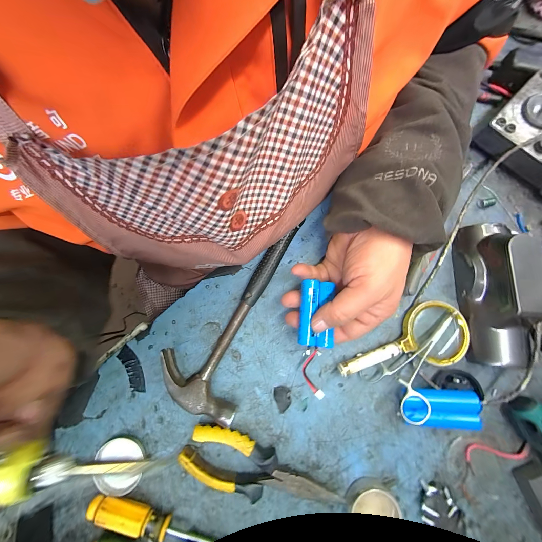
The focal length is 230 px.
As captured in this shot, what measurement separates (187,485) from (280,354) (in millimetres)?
162

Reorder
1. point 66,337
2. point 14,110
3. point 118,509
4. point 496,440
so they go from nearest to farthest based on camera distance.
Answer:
point 14,110, point 66,337, point 118,509, point 496,440

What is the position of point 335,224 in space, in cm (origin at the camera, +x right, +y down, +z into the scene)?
(6.2, -4.5, 22.5)

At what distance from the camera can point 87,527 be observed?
23.7 centimetres

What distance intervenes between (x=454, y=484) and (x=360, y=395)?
11.9cm

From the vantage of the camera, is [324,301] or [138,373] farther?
[138,373]

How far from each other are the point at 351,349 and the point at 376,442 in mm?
95

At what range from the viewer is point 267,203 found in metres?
0.19

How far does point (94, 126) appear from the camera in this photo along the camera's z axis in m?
0.13

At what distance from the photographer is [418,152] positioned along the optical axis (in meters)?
0.20

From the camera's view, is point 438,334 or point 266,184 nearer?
point 266,184

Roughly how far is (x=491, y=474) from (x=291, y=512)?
0.21m

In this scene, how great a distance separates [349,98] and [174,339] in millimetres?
284

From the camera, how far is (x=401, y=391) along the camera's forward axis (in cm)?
25.2

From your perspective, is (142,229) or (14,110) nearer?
(14,110)

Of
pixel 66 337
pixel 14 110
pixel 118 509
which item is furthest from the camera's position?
pixel 118 509

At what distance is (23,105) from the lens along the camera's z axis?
0.375ft

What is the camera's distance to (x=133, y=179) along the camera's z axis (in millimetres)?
126

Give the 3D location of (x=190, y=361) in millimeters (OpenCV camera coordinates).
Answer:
(-93, 104, 268)

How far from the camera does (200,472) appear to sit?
0.23 m

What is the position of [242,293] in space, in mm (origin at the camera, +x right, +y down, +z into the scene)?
(-35, 27, 283)

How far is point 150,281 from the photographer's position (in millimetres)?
533

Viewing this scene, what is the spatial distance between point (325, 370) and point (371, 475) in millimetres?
109
